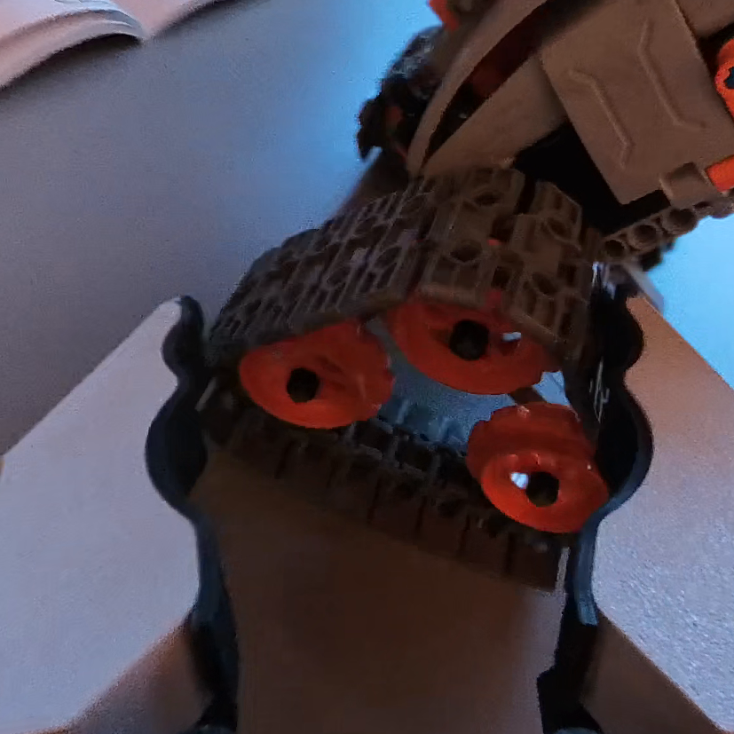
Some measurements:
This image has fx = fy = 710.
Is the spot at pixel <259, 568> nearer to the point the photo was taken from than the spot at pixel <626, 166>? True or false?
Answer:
False
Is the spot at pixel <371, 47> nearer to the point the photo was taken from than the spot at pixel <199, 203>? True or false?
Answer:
False
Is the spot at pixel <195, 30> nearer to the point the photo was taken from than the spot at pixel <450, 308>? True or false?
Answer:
False
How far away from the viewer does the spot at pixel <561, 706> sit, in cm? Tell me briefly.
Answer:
Somewhere near 16.0 cm.
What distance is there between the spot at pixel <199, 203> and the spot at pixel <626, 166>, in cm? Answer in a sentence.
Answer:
The distance is about 14.4 cm.
